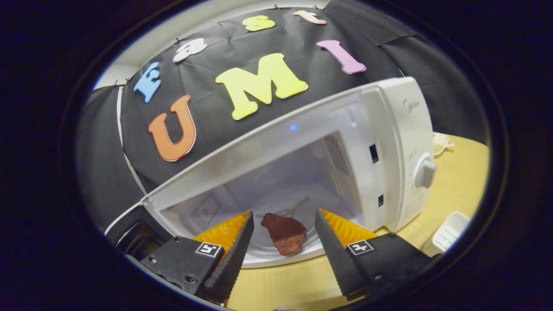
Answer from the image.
Input: Judge whether the surface at (213, 144) lies more than 17 inches away from the camera. Return a boolean.
Output: True
Input: Tell me the distance from the camera to the surface at (208, 242). [inches] No need to be exact. Answer in a sentence.
Output: In this image, the depth of the surface at (208, 242) is roughly 3 inches.
Input: Range to the surface at (373, 79) in inches? No need to be exact. Answer in a sentence.
Output: In this image, the depth of the surface at (373, 79) is roughly 20 inches.
